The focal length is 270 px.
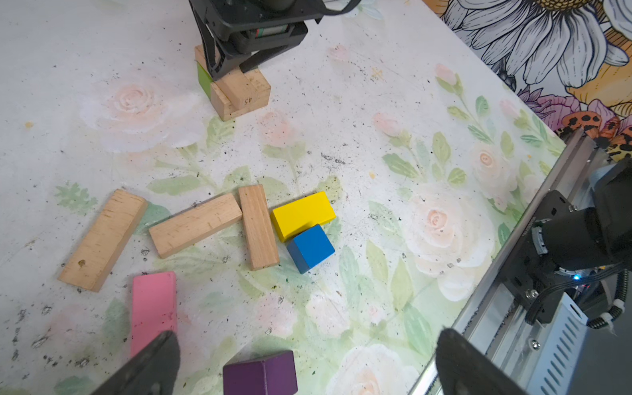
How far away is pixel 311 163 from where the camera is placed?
1.031 ft

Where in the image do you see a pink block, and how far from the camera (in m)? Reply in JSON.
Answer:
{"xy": [154, 307], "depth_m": 0.203}

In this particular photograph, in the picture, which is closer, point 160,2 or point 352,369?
point 352,369

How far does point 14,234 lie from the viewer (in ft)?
0.674

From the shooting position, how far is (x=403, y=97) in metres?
0.410

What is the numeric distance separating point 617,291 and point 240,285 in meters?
0.481

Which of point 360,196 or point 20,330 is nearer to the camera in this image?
point 20,330

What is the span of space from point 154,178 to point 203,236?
75mm

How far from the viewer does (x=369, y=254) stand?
0.292m

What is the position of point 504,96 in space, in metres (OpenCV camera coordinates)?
(0.341, -0.172, 0.495)

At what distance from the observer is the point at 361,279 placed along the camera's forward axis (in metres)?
0.278

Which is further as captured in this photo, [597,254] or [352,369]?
[597,254]

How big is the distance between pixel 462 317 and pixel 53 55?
19.83 inches

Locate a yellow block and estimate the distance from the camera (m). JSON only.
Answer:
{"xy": [303, 214], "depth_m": 0.271}

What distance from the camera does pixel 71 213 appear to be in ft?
0.731

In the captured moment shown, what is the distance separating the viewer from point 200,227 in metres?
0.236

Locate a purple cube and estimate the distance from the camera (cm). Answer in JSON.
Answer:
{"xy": [259, 381], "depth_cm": 19.4}

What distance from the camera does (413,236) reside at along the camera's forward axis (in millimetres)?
318

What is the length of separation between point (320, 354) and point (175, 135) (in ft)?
0.806

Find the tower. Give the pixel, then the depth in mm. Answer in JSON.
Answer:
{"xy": [240, 89], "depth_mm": 277}

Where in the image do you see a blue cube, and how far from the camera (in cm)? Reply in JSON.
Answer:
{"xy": [310, 247], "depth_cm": 24.4}

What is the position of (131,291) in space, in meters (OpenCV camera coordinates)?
(-0.150, 0.071, 0.215)
